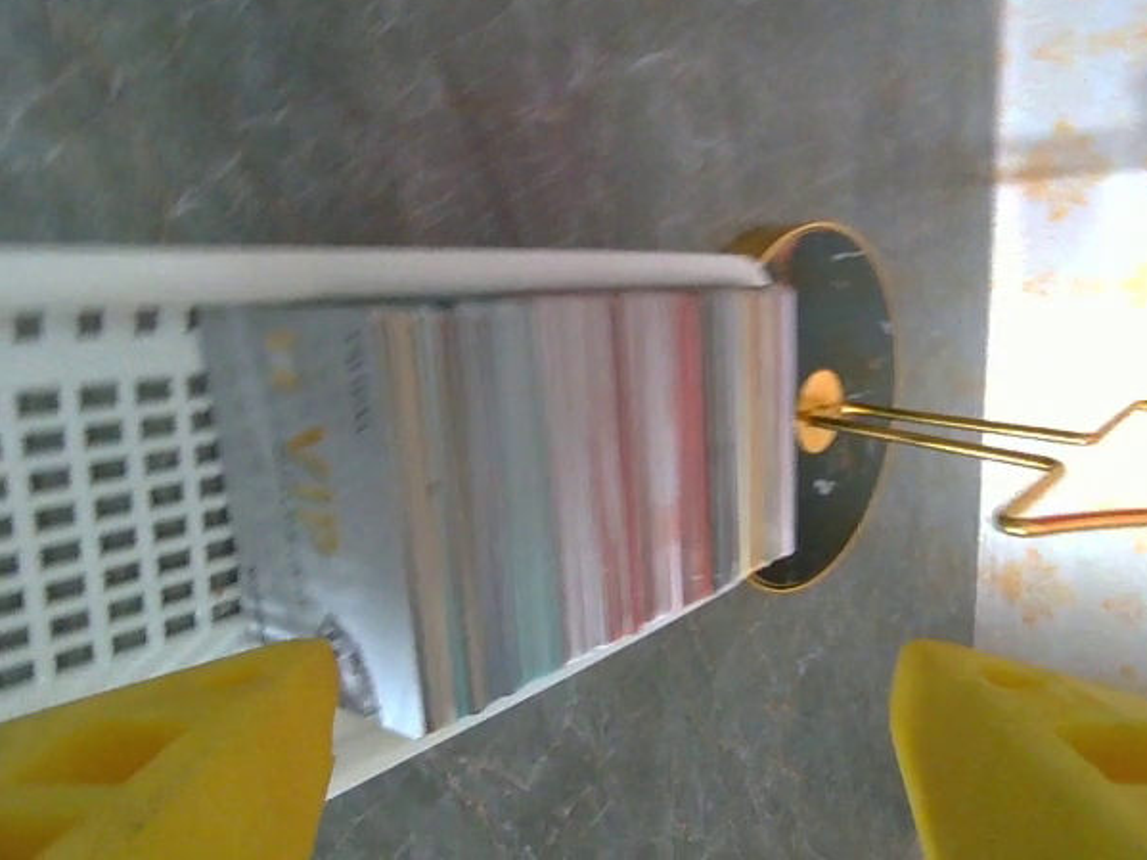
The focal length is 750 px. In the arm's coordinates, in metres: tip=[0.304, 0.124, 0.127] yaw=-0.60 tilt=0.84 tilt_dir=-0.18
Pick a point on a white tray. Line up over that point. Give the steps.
White tray: pixel (112, 458)
Going straight down, the gripper lands at: (369, 550)
Error right in the picture ≈ -0.029 m
Error up in the picture ≈ 0.014 m
Picture right, in the arm's axes = (cos(yaw), sin(yaw)) = (cos(-0.60), sin(-0.60)) = (0.825, -0.565)
Picture up, in the arm's axes = (-sin(yaw), cos(yaw)) = (0.565, 0.825)
Move = error right · picture right + error up · picture up = -0.029 · (0.825, -0.565) + 0.014 · (0.565, 0.825) = (-0.016, 0.028) m
Target = tip + move = (0.304, 0.124) + (-0.016, 0.028) = (0.288, 0.152) m
Distance to move = √((-0.016)² + 0.028²) = 0.032 m
Already lined up (within 0.02 m)? 0.032 ≥ 0.02, so no
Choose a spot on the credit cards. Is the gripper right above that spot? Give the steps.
Credit cards: pixel (552, 497)
Going straight down, the gripper lands at: (369, 550)
Error right in the picture ≈ 0.040 m
Error up in the picture ≈ 0.003 m
Picture right, in the arm's axes = (cos(yaw), sin(yaw)) = (cos(-0.60), sin(-0.60)) = (0.825, -0.565)
Picture up, in the arm's axes = (-sin(yaw), cos(yaw)) = (0.565, 0.825)
Move = error right · picture right + error up · picture up = 0.040 · (0.825, -0.565) + 0.003 · (0.565, 0.825) = (0.035, -0.020) m
Target = tip + move = (0.304, 0.124) + (0.035, -0.020) = (0.339, 0.104) m
Distance to move = √(0.035² + (-0.020)²) = 0.040 m
Lined up (within 0.02 m)? 0.040 ≥ 0.02, so no
